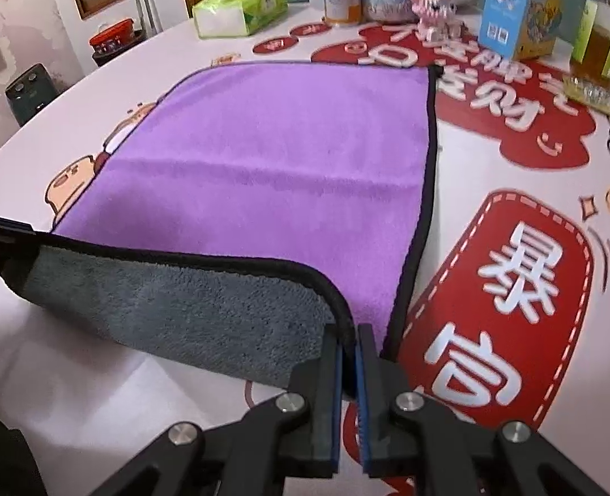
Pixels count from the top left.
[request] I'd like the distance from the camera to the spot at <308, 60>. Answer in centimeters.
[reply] About 36.4 cm
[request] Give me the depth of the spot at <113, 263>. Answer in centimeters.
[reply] About 17.5 cm
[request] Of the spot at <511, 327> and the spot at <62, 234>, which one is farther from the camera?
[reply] The spot at <62, 234>
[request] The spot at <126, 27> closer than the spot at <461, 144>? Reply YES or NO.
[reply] NO
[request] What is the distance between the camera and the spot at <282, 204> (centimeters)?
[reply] About 23.1 cm
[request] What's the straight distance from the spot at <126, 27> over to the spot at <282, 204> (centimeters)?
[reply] About 144.9 cm
